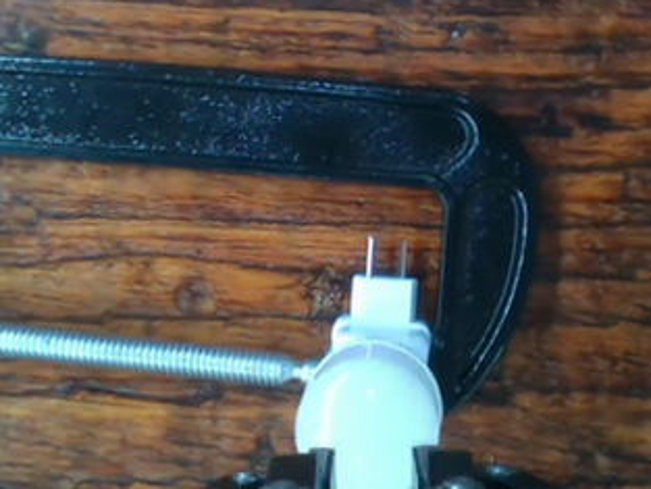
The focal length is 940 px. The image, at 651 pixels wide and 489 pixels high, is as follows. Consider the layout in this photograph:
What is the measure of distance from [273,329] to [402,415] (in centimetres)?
11.8

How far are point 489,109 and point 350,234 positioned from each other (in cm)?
8.2

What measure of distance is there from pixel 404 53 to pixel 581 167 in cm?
9.3

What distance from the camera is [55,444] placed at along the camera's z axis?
43.2cm

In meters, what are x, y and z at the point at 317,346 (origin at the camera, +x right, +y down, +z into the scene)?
(-0.004, 0.045, 0.422)

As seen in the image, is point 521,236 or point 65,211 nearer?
point 521,236

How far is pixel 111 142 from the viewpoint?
41.3 cm

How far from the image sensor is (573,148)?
407mm

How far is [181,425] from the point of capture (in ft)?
1.400

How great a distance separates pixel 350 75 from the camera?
0.413m

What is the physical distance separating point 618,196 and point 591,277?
0.124 ft

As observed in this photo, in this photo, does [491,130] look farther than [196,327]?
No

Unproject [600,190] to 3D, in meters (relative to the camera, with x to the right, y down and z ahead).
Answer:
(0.121, -0.024, 0.407)

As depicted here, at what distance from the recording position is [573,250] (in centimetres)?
40.9

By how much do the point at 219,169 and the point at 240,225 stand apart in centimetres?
2.7

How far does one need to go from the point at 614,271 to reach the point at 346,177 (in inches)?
4.93

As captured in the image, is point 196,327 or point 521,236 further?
point 196,327

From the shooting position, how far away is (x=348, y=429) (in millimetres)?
316

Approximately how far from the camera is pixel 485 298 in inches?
15.80

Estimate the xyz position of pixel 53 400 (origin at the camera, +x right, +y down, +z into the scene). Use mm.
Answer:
(-120, 69, 431)

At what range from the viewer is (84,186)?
42.5 cm
